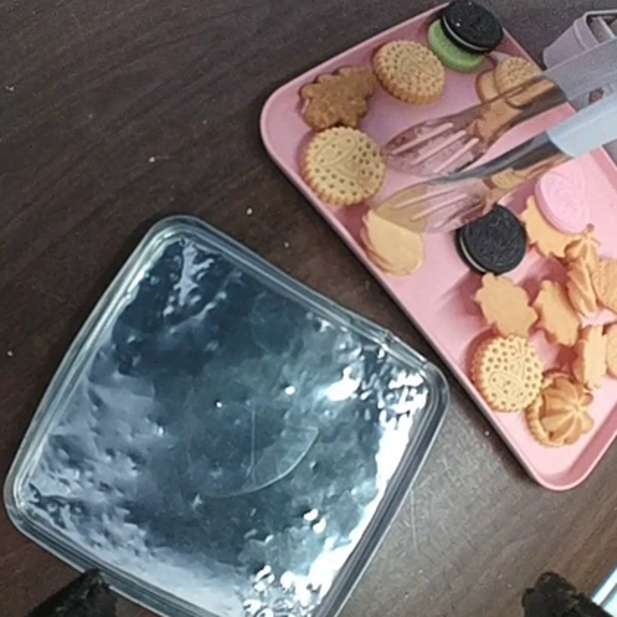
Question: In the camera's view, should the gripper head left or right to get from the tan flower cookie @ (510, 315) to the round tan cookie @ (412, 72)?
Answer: Left

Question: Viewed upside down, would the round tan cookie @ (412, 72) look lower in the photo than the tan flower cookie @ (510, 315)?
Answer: Yes

